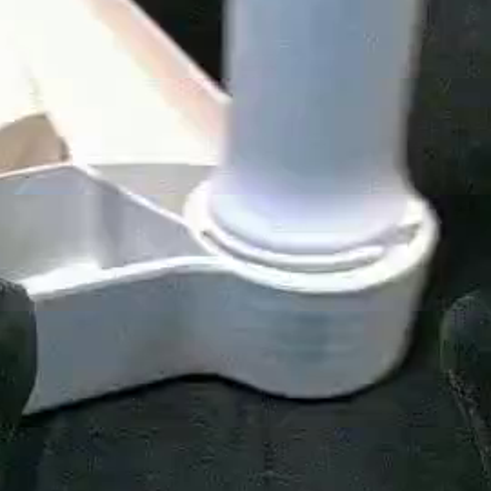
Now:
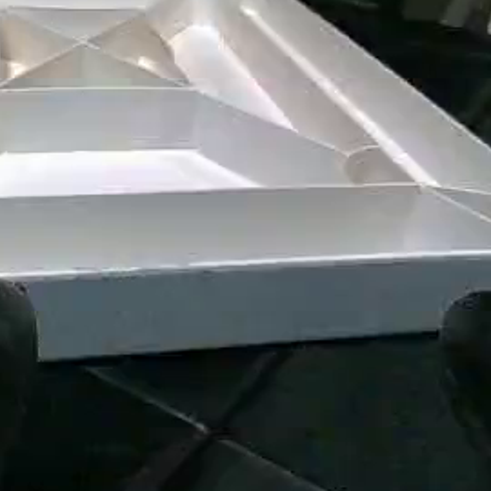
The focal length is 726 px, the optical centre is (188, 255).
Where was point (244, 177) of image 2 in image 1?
out of view
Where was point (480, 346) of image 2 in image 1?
on the gripper
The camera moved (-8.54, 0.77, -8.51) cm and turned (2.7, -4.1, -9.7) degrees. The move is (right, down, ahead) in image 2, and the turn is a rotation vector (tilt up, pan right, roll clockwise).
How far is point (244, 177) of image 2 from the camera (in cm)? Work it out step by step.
Same point in image 1: out of view, so can't triangulate
Depth by eye ≈ 32.5 cm
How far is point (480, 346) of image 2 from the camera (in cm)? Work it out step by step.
Same point in image 1: it moves with the camera, so can't triangulate
Depth by eye ≈ 8.8 cm
